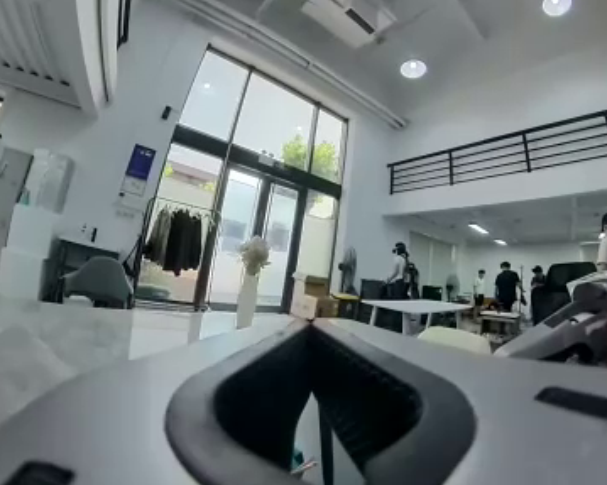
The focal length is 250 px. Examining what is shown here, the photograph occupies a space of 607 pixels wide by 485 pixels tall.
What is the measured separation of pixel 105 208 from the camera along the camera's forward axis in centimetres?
284.1

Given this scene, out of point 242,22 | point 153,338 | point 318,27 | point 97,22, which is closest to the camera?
point 153,338

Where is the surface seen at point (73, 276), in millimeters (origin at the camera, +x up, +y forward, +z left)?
(-297, 1455, 1588)

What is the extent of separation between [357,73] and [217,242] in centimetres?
499.8

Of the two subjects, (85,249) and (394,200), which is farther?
(394,200)

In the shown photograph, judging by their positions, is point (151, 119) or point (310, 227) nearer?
point (151, 119)

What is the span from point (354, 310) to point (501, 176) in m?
3.62

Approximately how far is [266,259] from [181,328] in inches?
16.24

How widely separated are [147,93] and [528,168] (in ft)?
20.88

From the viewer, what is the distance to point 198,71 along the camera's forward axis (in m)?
3.68

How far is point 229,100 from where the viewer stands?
4.04 m

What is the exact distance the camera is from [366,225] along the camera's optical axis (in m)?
5.43

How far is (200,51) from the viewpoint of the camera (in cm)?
343.1

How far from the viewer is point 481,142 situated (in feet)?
13.57

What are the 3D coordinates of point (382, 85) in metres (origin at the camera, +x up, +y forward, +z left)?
(4.099, 5.752, -2.125)

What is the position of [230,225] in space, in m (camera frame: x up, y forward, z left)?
(0.266, 4.208, 1.220)

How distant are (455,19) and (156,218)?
661.7cm

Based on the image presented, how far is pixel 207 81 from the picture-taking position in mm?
3788

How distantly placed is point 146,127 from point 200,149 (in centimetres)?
93.2

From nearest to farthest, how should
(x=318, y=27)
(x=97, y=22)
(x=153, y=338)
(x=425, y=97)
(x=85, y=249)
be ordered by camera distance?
1. (x=153, y=338)
2. (x=97, y=22)
3. (x=85, y=249)
4. (x=318, y=27)
5. (x=425, y=97)

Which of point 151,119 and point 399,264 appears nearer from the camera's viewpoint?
point 151,119

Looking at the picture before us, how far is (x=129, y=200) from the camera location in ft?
9.90

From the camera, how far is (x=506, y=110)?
3.76 metres
